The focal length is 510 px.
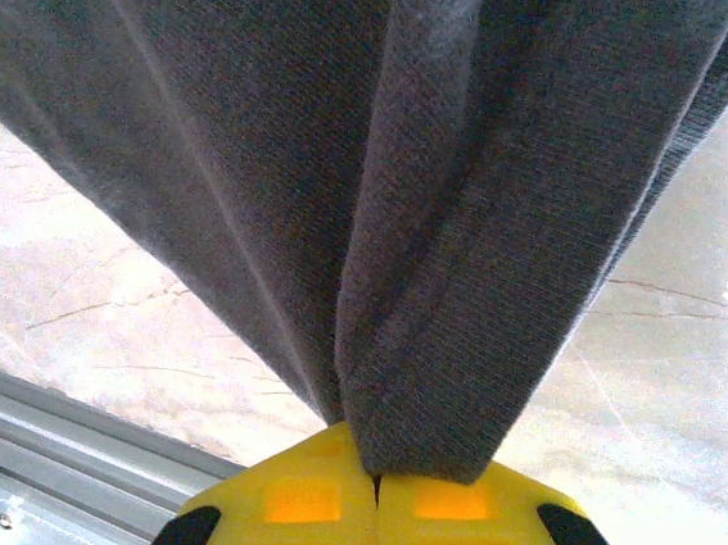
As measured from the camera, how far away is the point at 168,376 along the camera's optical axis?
166 mm

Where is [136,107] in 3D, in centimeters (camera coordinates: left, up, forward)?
(5.4, 3.9, 11.8)

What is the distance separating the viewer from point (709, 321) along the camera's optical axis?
9.2 centimetres

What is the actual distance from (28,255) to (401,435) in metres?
0.154

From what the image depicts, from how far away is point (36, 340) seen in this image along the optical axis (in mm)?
191

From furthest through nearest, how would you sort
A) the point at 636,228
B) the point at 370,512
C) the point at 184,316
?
1. the point at 184,316
2. the point at 636,228
3. the point at 370,512

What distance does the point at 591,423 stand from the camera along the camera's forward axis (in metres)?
0.111

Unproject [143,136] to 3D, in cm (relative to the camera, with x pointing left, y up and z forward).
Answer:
(5.3, 3.3, 12.0)

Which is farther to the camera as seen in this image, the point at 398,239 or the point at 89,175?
the point at 89,175

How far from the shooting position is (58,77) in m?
0.124

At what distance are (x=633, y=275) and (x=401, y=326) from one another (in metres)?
0.047

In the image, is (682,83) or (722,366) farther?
(722,366)

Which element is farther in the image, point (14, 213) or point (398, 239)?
point (14, 213)

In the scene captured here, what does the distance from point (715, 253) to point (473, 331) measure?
0.048 m

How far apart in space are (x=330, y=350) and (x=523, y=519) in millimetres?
49

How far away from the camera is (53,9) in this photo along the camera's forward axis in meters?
0.116

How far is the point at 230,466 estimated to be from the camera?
6.87 inches

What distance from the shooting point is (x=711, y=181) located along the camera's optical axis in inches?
3.24

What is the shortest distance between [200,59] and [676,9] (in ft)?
0.252

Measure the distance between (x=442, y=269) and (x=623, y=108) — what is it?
0.034 metres

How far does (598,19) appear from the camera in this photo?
0.225 ft

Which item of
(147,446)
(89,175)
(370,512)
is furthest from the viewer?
(147,446)

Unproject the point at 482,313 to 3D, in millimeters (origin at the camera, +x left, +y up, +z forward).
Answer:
(-18, -6, 75)
